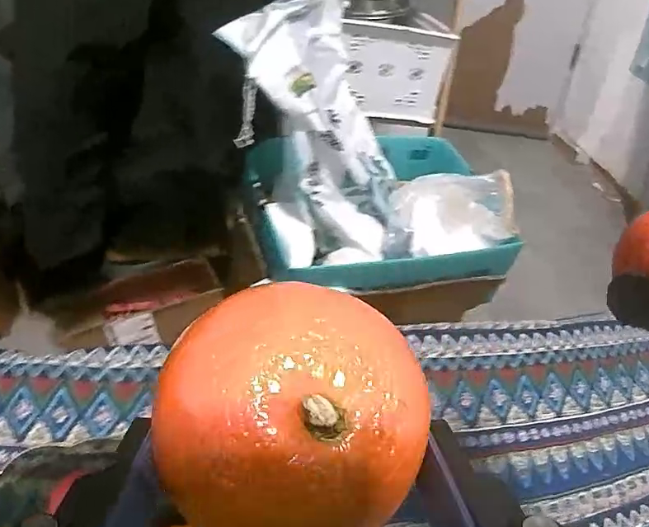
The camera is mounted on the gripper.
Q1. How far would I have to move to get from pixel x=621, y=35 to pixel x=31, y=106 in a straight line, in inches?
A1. Roughly 74.3 in

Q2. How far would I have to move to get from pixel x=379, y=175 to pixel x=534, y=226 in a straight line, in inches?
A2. Roughly 35.3 in

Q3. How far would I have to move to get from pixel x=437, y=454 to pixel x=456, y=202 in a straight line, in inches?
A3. Roughly 23.8 in

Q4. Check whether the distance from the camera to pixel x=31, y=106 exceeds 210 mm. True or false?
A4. True

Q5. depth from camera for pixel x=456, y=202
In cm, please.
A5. Roughly 66.8 cm

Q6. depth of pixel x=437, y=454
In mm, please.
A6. Roughly 97 mm

